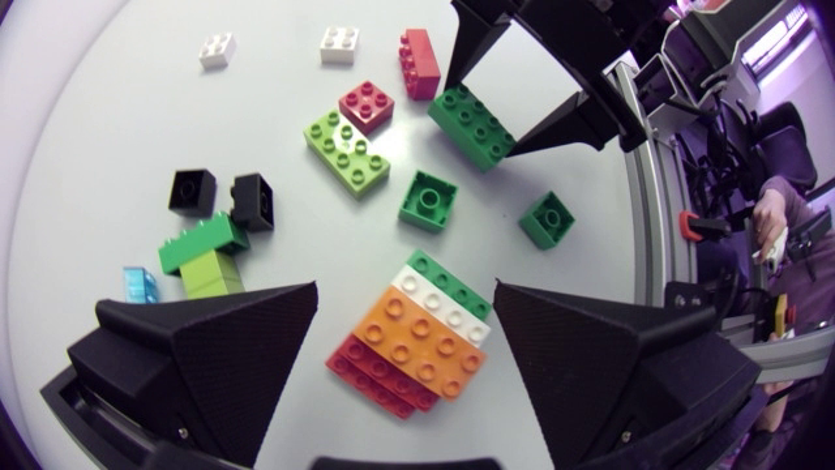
[request] From this photo, how wide is the small green brick at (337, 142)? Roughly is fine.
[reply] 3 cm
[request] From where the camera stands, is the duplo block at (459, 112) or the orange brick at (410, 338) closer?
[reply] the orange brick
[request] the depth at the green two-by-two brick at (436, 276)? Roughly is fine.
[reply] 18 cm
[request] Distance of the small green brick at (337, 142) relative to the orange brick at (410, 338)? Roughly is fine.
[reply] 14 cm
